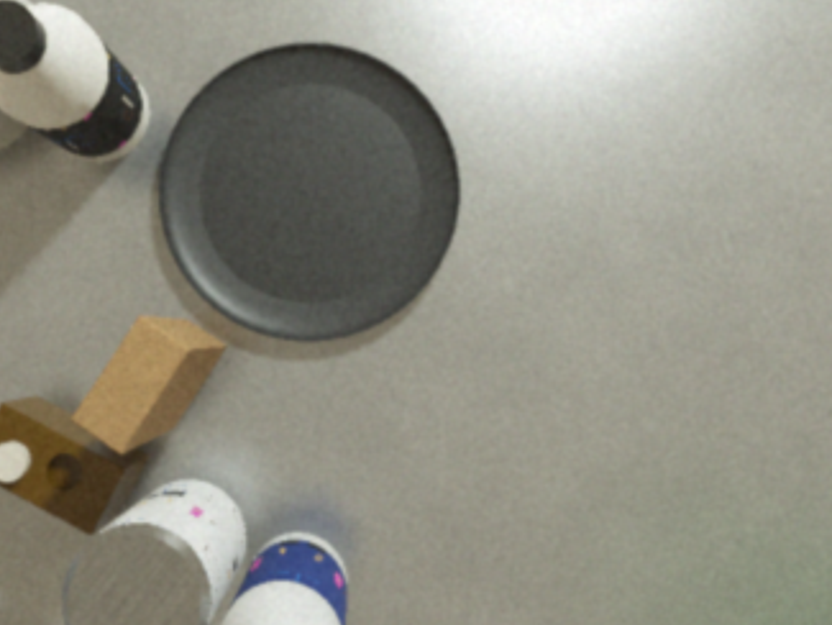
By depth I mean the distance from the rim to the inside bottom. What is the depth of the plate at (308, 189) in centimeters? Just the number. 1.0
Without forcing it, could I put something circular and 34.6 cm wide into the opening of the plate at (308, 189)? No.
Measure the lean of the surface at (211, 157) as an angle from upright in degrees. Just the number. 87
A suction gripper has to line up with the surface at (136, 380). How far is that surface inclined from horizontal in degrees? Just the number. 0
